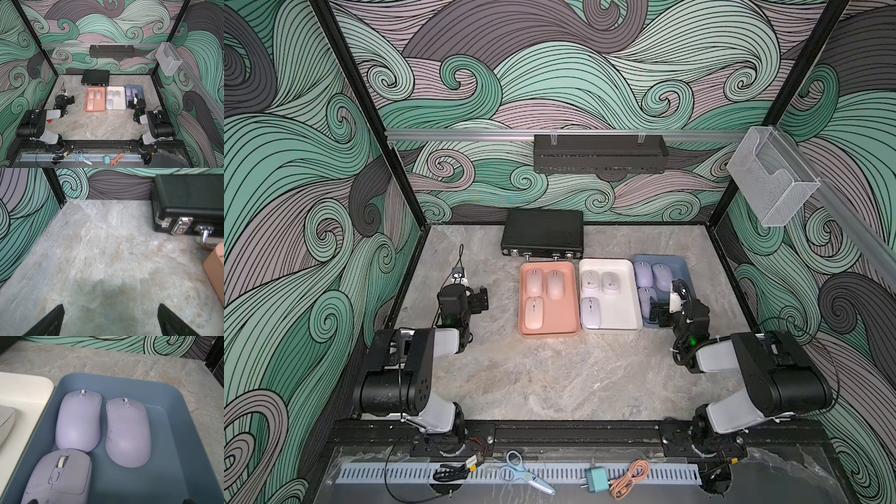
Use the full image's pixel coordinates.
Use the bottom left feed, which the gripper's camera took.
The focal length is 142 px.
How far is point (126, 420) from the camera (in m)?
0.180
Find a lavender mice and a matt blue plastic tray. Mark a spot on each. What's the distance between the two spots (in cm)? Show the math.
Lavender mice: at (79, 421), depth ≈ 17.8 cm
Matt blue plastic tray: at (142, 499), depth ≈ 15.9 cm
Difference across the image ≈ 11.1 cm
Depth difference = 17.8 − 15.9 = 1.9 cm
Total distance = √(difference across the image² + depth difference²) = √(11.1² + 1.9²) = 11.3 cm
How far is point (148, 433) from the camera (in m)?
0.182
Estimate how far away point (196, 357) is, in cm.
43.6
